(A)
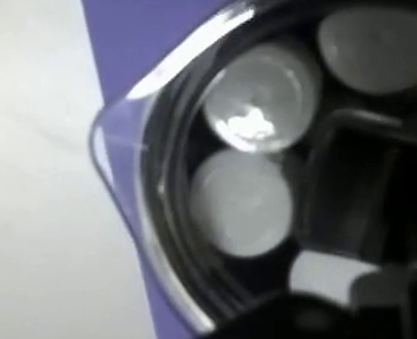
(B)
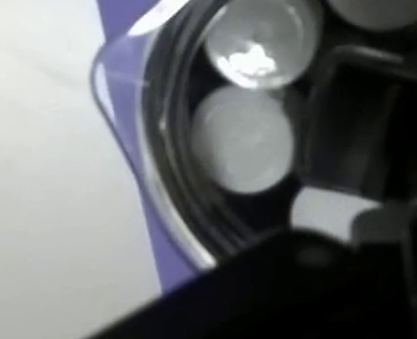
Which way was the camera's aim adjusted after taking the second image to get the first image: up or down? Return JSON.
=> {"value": "up"}
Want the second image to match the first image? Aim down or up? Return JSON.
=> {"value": "up"}
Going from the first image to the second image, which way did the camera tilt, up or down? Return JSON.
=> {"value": "down"}
